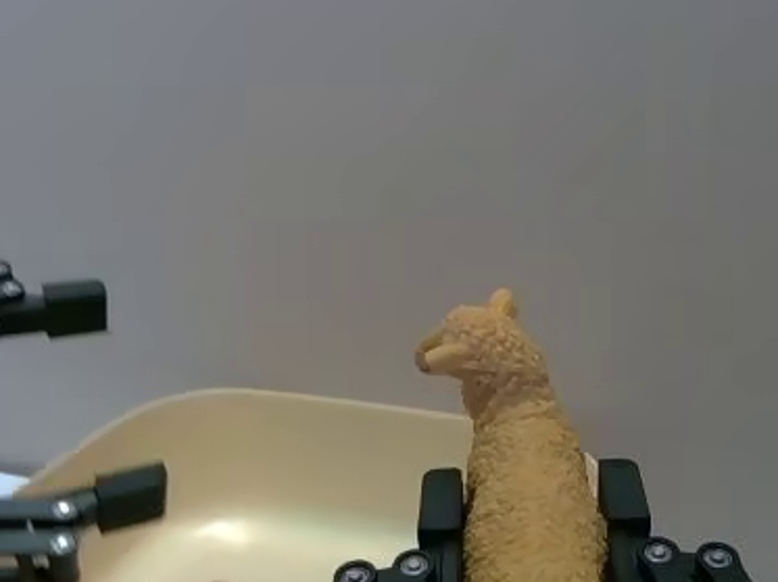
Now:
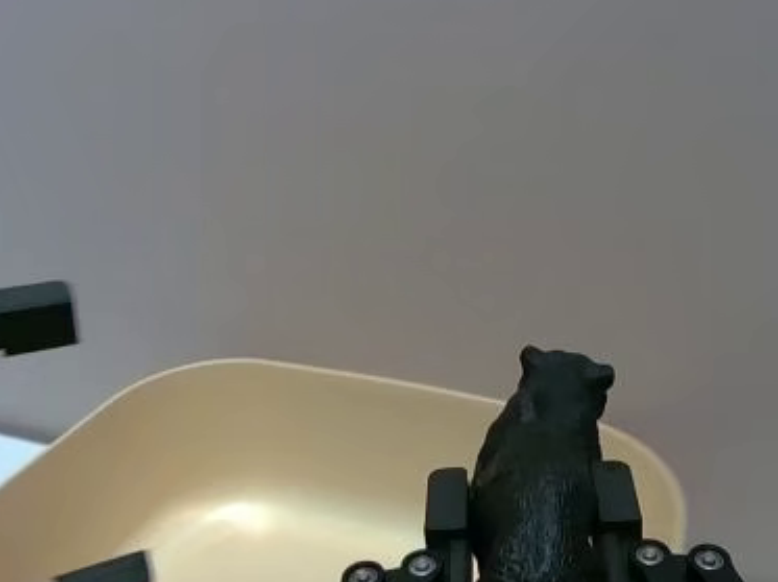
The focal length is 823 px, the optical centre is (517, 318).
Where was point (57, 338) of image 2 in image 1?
[91, 327]
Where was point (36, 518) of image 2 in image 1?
hidden
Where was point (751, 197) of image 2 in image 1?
[650, 230]
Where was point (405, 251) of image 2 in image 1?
[372, 288]
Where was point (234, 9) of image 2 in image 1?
[232, 93]
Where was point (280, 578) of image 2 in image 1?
out of view
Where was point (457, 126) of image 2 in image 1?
[413, 181]
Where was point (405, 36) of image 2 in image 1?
[370, 111]
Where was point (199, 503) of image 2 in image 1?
[189, 522]
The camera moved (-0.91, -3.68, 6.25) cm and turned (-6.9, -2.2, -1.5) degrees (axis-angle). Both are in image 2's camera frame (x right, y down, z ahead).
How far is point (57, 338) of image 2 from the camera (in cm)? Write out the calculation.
In image 1: (91, 327)
Lens distortion: small
Corrected for the turn = (91, 327) rotated by (6.9, 2.2, 1.5) degrees = (129, 218)
Shift in y = 218 - 338 = -120 px
Pixels from centre = 218 - 318 = -100 px
Depth = (focal length × move down - pixels from centre × move ahead) / shift = (823 × (-3.68) - (-100) × 6.25) / (-120) = (-3028.64 - (-625)) / (-120) = -2403.64 / (-120) = 20.0 cm
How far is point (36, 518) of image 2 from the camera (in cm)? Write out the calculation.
In image 1: hidden, so can't triangulate
Estimated depth ≈ 32.0 cm
